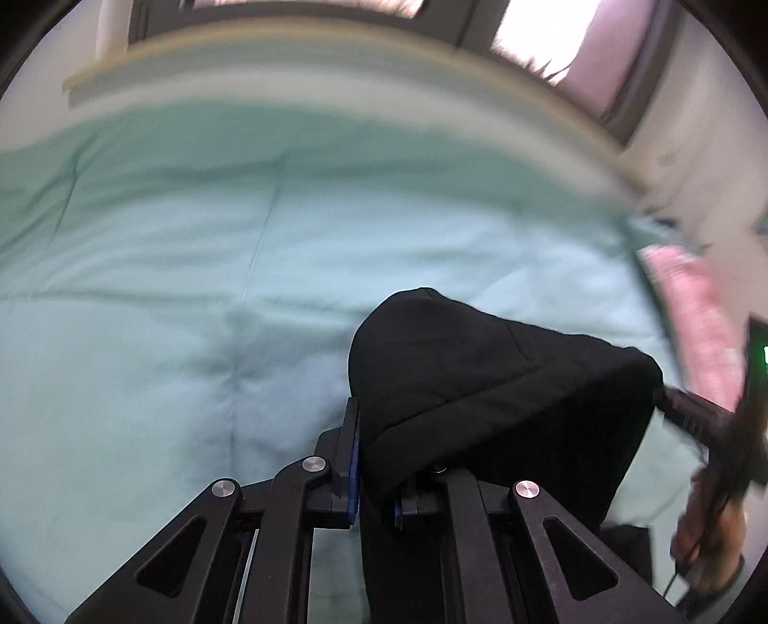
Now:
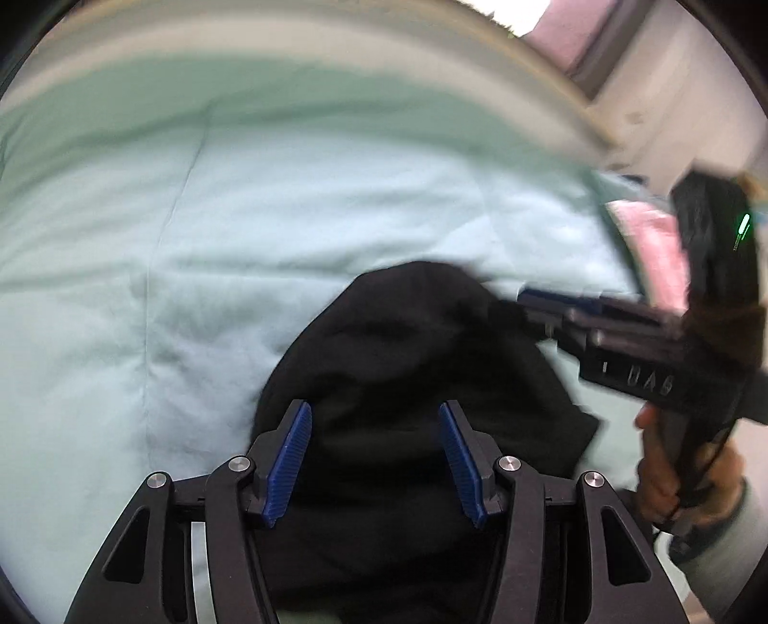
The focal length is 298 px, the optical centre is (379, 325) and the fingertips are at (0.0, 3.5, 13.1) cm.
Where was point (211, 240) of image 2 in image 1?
[292, 285]
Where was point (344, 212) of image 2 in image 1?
[402, 266]
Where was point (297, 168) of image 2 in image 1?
[362, 225]
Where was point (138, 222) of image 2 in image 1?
[226, 260]
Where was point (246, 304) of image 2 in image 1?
[324, 340]
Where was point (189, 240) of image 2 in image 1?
[274, 283]
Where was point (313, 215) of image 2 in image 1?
[376, 270]
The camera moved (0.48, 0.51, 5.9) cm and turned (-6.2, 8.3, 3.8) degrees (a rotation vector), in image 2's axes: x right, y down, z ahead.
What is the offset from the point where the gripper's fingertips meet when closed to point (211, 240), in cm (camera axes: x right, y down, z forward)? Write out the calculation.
In image 1: (292, 285)
Lens distortion: too large to triangulate
Depth by eye: about 19.7 cm
Right of the camera: about -13.0 cm
Down from the camera: about -6.6 cm
Offset = (right, down, depth) - fingertips = (-13.0, -6.6, 19.7) - (0.0, 3.5, 13.1) = (-13.0, -10.1, 6.6) cm
Between the fingers? no
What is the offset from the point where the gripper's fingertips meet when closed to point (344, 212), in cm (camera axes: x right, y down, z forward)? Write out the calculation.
In image 1: (402, 266)
Lens distortion: too large to triangulate
Depth by eye: about 25.3 cm
Right of the camera: about -3.2 cm
Down from the camera: about -10.2 cm
Offset = (right, down, depth) - fingertips = (-3.2, -10.2, 25.3) - (0.0, 3.5, 13.1) = (-3.2, -13.7, 12.2) cm
Between the fingers? no
